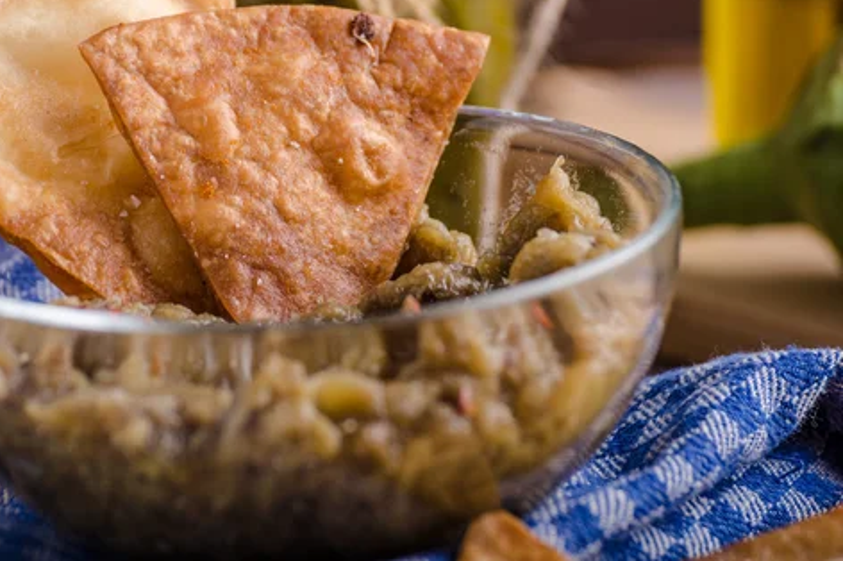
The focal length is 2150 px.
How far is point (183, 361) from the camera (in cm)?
29.1
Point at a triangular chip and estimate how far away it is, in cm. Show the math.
Location: (290, 140)
Edge pixels: (115, 111), (433, 165)
Size in the image = √((433 − 115)² + (165 − 111)²) = 323 px
True size ≈ 5.2 cm
Distance from the camera = focal length × true size / size in the image = 2150 × 5.2 / 323 = 34.6 cm
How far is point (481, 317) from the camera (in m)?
0.29
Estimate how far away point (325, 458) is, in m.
0.29
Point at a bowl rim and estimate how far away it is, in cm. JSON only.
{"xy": [383, 320], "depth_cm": 28.8}
